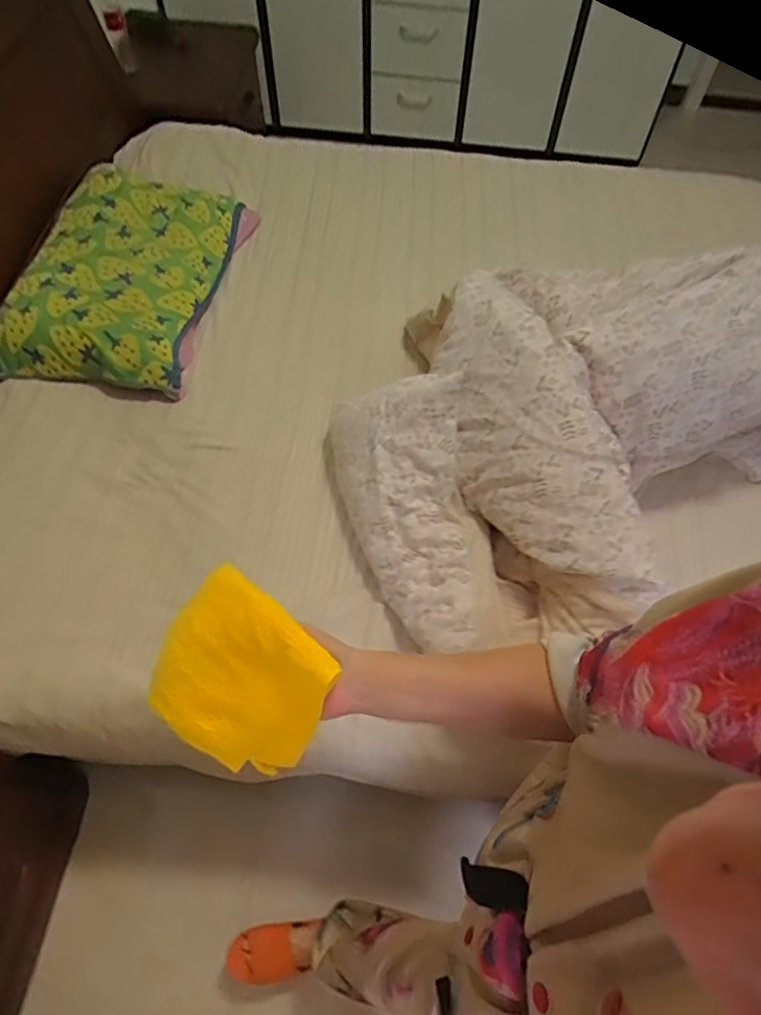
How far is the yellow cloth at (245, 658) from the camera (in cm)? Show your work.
Edges: (171, 624), (313, 737)
Actual span ~ 16.7 cm
Span in pixels = sqrt((313 - 171)**2 + (737 - 624)**2) = 181 px
Focal length ~ 580 px
Distance = focal length * actual span / span in pixels = 580 * 16.7 / 181 = 53.5 cm
